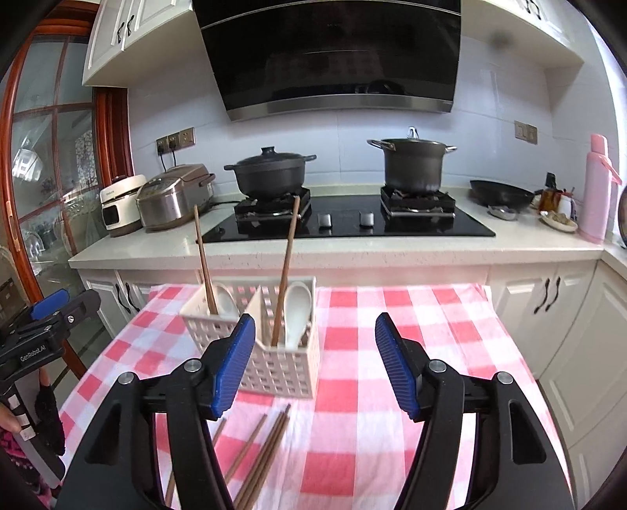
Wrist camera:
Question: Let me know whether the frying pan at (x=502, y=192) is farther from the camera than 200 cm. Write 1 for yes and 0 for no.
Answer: 0

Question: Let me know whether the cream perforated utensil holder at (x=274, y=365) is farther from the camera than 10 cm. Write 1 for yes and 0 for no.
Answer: 1

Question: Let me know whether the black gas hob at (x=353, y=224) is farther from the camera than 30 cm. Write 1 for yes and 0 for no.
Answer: 1

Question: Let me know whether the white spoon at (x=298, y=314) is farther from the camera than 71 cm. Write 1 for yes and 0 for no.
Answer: 0

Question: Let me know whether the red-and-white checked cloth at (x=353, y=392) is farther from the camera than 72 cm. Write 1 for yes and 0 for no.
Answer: 0

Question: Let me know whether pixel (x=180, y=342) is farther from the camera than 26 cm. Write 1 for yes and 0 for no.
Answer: 1

